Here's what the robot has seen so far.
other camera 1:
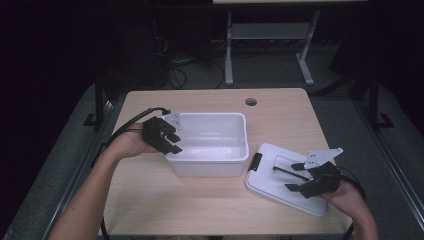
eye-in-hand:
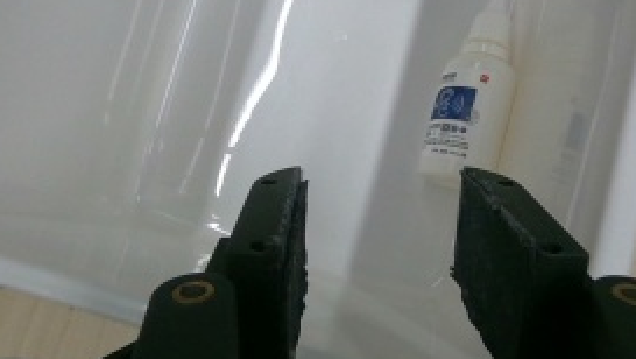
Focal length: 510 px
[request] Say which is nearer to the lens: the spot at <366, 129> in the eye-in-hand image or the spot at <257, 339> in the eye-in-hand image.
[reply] Should be the spot at <257, 339> in the eye-in-hand image.
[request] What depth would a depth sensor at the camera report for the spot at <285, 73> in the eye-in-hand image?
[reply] Close to 10 inches.
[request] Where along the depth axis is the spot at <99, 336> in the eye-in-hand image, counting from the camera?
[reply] Around 10 inches.
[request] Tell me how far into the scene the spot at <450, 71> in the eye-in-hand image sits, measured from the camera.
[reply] 9 inches or so.
